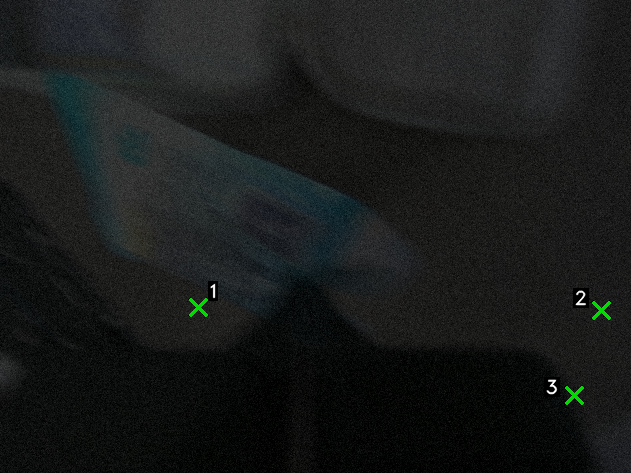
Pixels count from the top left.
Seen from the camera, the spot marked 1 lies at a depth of 34.2 centimetres.
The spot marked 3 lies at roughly 34.5 centimetres from the camera.
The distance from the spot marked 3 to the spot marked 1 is 34.6 centimetres.
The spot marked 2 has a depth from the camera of 33.0 centimetres.
